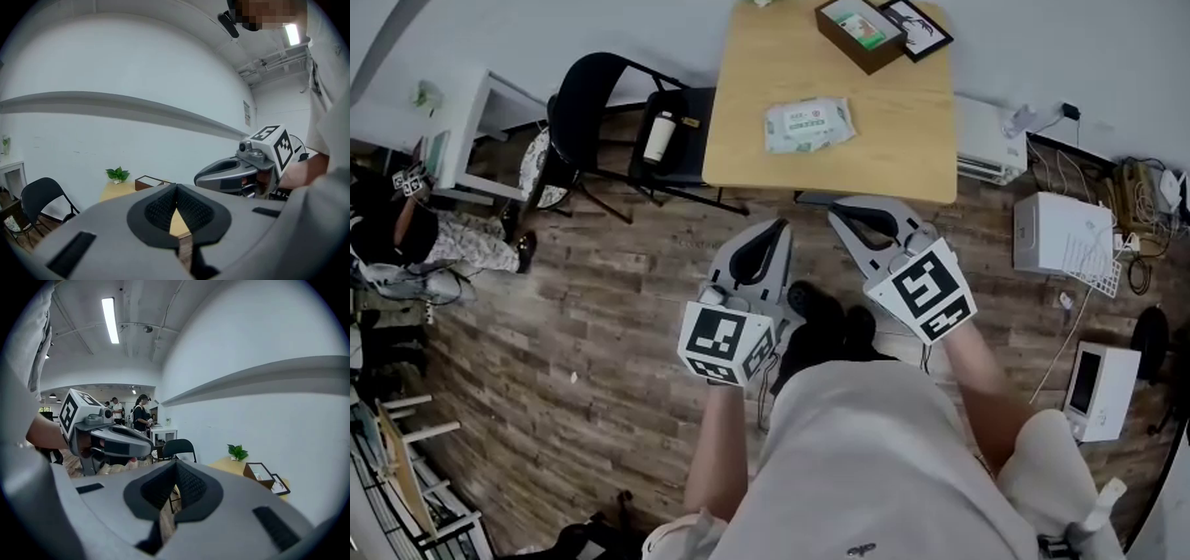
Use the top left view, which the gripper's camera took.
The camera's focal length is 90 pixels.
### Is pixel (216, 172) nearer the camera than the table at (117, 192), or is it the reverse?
Pixel (216, 172)

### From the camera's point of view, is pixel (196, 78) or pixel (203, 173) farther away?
Pixel (196, 78)

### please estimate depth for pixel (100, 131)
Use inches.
~25.4 inches

